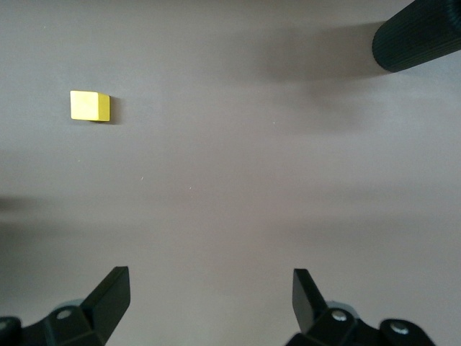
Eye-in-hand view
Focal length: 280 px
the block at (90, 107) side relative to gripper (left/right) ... left
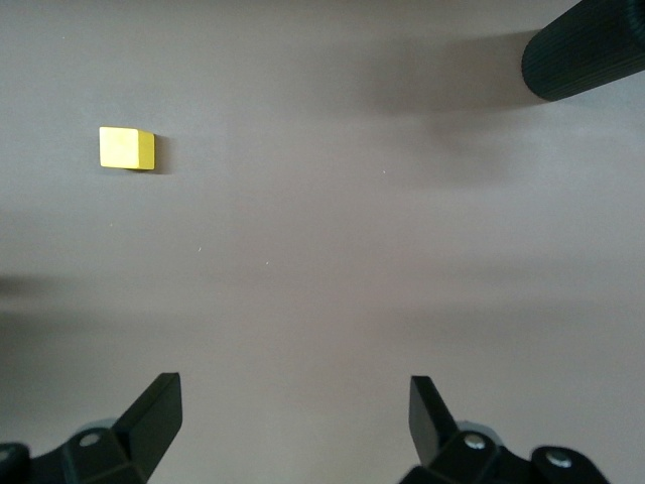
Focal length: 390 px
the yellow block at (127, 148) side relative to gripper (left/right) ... left
